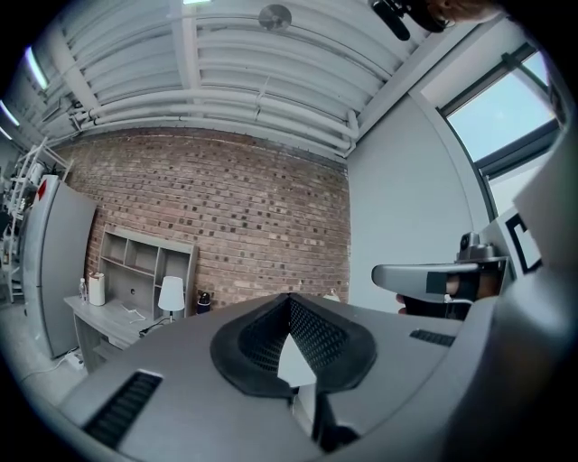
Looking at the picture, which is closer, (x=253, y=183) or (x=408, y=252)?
(x=408, y=252)

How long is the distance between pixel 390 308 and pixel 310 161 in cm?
155.2

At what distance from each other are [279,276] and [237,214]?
0.601 meters

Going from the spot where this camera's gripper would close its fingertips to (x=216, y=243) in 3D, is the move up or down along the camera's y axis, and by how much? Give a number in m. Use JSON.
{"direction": "down", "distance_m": 0.049}

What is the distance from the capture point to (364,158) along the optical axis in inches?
51.37

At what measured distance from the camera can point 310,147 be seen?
1412 mm

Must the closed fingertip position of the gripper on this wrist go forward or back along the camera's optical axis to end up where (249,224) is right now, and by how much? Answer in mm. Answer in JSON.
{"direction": "forward", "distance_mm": 958}

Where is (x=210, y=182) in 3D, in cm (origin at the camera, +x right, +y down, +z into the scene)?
(-65.6, -39.9, 103.1)

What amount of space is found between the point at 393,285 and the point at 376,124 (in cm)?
183.1

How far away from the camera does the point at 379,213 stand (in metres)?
1.076

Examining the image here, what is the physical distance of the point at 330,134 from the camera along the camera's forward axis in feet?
3.776

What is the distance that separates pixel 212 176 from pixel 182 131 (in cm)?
72.2

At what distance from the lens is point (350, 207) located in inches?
55.86

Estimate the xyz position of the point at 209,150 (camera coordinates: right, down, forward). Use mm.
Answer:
(-750, -753, 1075)

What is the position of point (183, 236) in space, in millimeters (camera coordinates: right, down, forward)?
(-799, 55, 893)

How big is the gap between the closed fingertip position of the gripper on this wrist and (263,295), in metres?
1.012

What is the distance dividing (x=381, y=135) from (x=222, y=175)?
5.302 ft

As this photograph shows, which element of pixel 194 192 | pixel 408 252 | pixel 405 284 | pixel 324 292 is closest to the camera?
pixel 405 284

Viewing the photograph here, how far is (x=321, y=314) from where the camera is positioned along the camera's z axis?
6.9 cm

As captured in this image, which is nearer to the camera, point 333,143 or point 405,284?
point 405,284

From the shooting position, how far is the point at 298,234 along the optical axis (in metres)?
1.177

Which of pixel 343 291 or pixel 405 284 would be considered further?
pixel 343 291

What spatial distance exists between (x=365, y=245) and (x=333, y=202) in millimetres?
535

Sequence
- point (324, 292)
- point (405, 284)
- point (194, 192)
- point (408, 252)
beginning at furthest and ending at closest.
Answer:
point (324, 292) → point (194, 192) → point (408, 252) → point (405, 284)

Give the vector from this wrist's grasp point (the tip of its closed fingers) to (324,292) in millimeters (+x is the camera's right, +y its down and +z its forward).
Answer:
(316, 515, 1029)

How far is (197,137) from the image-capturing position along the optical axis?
41.67 inches

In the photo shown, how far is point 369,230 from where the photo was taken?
1153 millimetres
